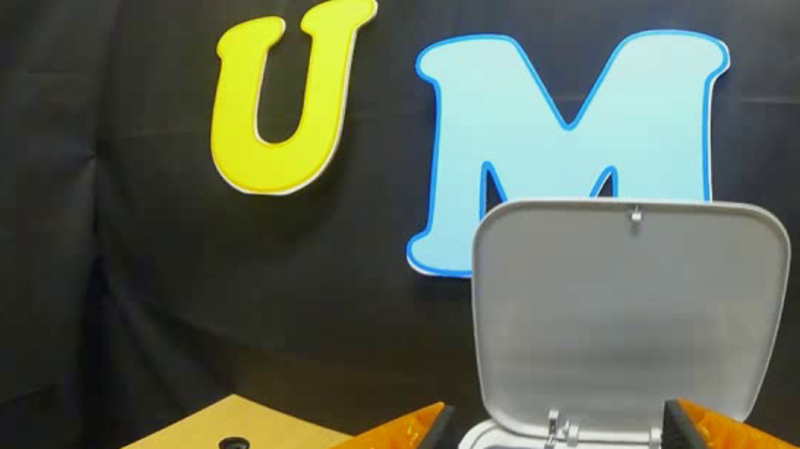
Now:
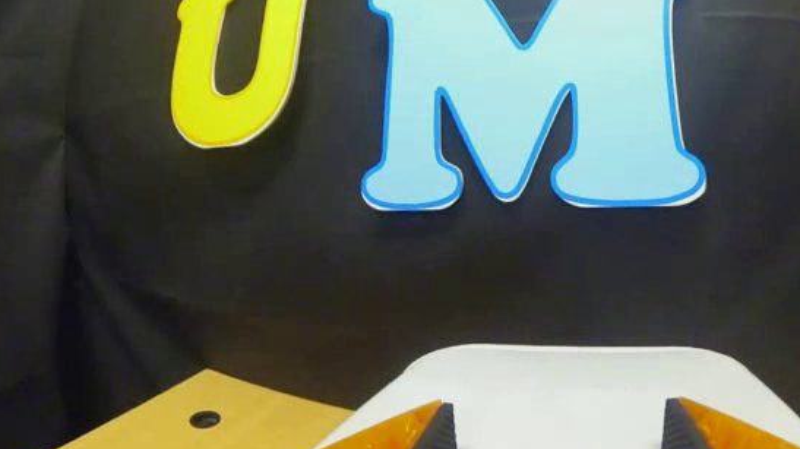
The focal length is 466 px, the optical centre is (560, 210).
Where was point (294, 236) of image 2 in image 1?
[336, 285]
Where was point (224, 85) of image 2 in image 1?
[267, 132]
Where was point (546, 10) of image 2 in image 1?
[591, 90]
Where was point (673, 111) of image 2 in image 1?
[707, 197]
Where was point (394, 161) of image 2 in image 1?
[439, 229]
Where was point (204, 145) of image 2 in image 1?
[246, 190]
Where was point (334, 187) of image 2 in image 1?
[377, 244]
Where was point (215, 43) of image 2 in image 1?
[258, 86]
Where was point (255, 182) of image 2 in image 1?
[297, 228]
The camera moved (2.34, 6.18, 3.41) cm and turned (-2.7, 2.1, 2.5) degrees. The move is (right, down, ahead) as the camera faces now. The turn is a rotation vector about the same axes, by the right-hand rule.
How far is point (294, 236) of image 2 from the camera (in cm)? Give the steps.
Same point in image 1: (336, 285)
Lens distortion: too large to triangulate
Estimated depth ≈ 50.9 cm
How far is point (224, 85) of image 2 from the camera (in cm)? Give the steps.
Same point in image 1: (267, 132)
Lens distortion: too large to triangulate
Estimated depth ≈ 49.1 cm
